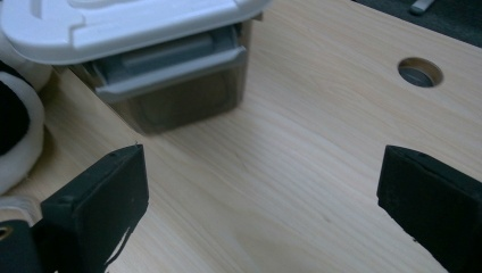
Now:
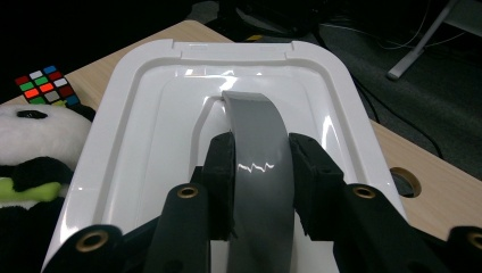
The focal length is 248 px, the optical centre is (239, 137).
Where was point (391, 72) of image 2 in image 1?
[415, 5]
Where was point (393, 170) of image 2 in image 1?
[407, 62]
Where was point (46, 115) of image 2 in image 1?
out of view
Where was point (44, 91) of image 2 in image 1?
out of view
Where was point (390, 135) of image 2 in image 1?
[404, 25]
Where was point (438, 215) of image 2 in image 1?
[465, 104]
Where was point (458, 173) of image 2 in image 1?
out of view
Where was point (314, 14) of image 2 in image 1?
out of view
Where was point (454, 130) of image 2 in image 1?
out of view
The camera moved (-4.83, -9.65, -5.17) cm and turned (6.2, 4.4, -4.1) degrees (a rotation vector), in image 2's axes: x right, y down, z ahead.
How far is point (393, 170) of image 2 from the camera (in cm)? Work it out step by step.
Match in image 1: (407, 62)
Lens distortion: small
Corrected for the turn = (407, 62) rotated by (-6.2, -4.4, 4.1) degrees = (381, 104)
Parallax in y = 104 - 170 = -66 px
Pixels from centre = 104 - 137 = -33 px
Depth = (focal length · move down - pixels from centre · move ahead) / parallax = (248 · (-9.65) - (-33) · (-5.17)) / (-66) = (-2393.2 - 170.61) / (-66) = -2563.81 / (-66) = 38.8 cm
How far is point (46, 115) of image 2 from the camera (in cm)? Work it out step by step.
Match in image 1: out of view, so can't triangulate
Depth ≈ 26.8 cm
